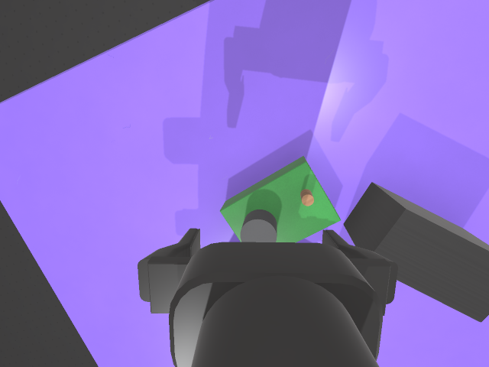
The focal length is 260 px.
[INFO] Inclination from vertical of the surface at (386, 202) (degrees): 0 degrees
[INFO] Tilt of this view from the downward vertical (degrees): 17 degrees
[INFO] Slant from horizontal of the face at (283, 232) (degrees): 0 degrees
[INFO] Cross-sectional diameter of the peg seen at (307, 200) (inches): 0.3 inches
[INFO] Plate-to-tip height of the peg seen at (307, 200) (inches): 0.5 inches
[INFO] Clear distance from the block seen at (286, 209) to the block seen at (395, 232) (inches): 0.5 inches
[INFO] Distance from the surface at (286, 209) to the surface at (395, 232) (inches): 2.8 inches
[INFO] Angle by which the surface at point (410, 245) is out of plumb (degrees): 90 degrees
